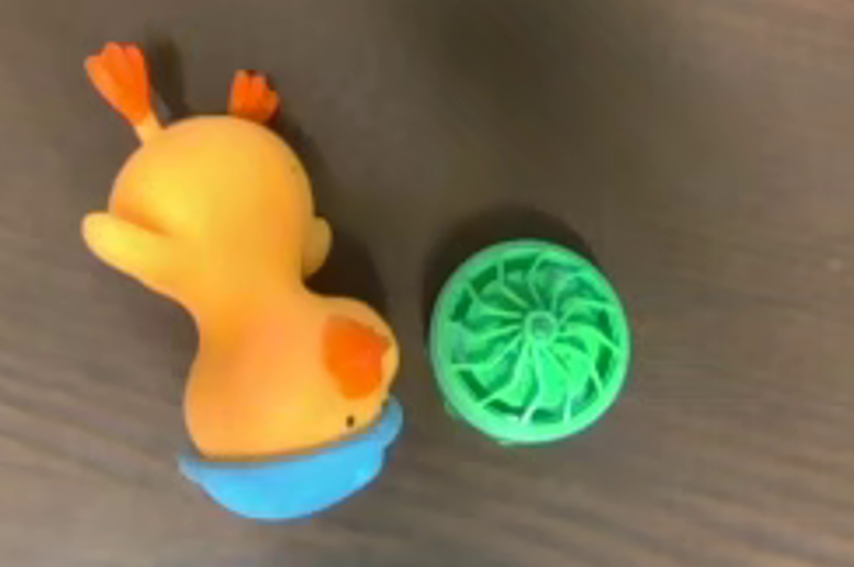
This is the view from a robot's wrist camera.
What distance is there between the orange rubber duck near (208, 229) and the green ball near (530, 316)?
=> About 3.3 inches.
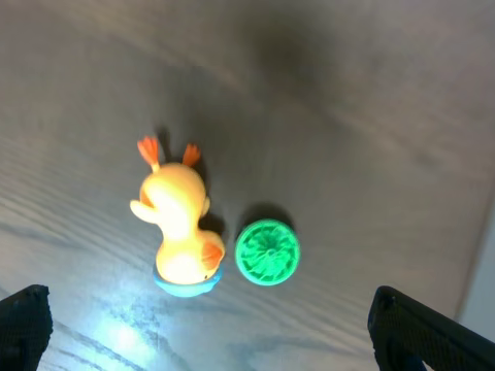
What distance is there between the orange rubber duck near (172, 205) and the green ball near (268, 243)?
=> About 3.3 inches.
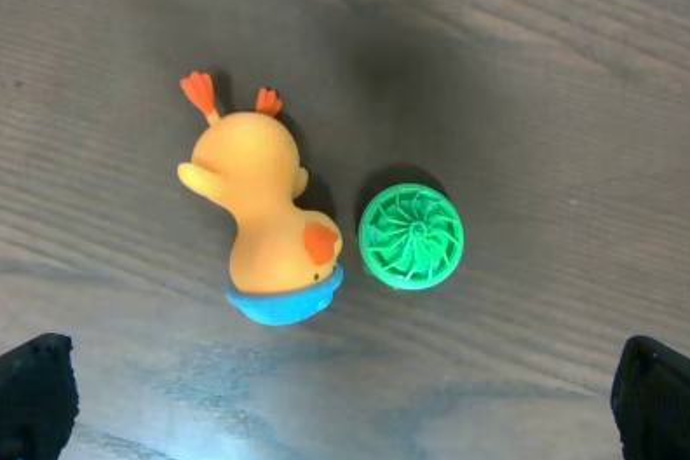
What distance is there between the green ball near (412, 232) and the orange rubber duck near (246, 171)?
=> About 3.3 inches.
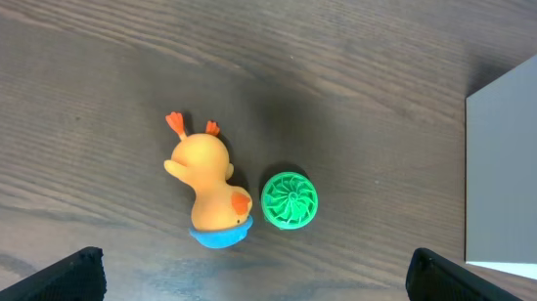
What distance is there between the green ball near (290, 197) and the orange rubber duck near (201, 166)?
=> About 3.3 inches.
